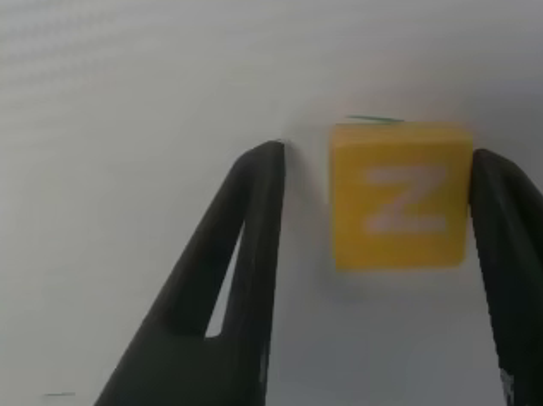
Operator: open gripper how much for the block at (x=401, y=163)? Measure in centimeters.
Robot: ~3.3 cm
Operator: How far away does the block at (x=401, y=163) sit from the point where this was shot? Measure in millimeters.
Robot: ~132 mm
